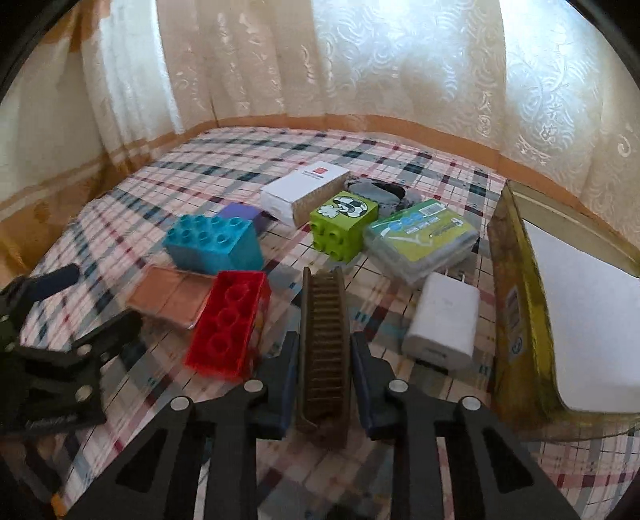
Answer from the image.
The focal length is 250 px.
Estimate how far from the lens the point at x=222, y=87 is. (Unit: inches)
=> 15.0 inches
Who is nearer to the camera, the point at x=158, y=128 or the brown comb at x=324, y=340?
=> the brown comb at x=324, y=340
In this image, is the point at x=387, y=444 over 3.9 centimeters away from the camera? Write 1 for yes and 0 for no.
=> 1
